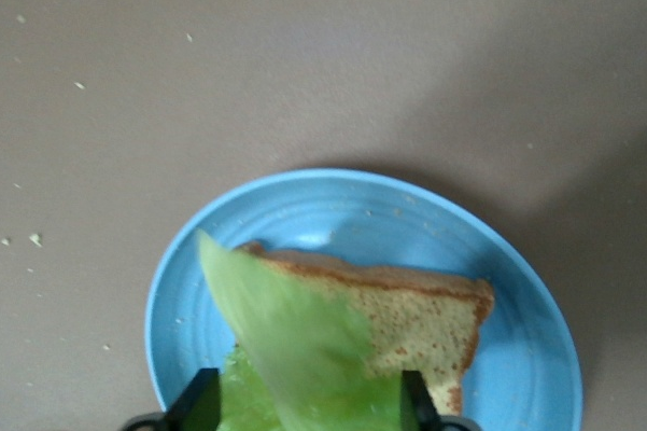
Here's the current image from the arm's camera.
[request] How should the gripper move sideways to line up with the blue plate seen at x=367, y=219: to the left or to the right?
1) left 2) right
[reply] 2)
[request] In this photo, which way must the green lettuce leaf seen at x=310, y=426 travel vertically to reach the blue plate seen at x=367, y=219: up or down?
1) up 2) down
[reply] 1)
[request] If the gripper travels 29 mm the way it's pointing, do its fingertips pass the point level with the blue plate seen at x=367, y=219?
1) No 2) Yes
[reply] 2)
